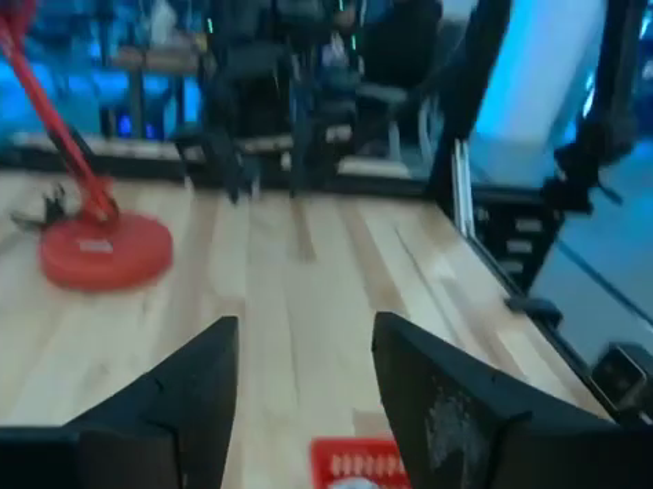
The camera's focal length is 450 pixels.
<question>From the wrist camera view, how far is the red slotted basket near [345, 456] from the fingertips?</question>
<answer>7.5 in.</answer>
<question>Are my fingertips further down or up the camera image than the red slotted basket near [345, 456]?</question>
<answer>Up.</answer>
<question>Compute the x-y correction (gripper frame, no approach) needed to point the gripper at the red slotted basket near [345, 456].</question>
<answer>Right 1.3 in; down 5.9 in.</answer>
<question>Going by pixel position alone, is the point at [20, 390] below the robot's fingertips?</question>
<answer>Yes.</answer>
